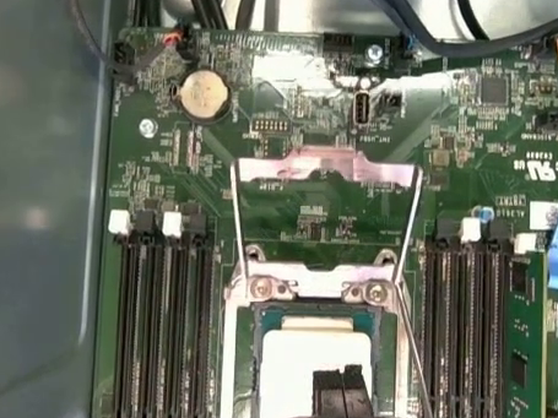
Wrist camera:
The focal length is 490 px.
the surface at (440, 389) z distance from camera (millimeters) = 195
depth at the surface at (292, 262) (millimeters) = 190
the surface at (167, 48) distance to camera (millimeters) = 209
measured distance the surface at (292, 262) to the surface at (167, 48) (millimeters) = 106
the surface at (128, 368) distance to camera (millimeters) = 202
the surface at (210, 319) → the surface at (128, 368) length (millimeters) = 38
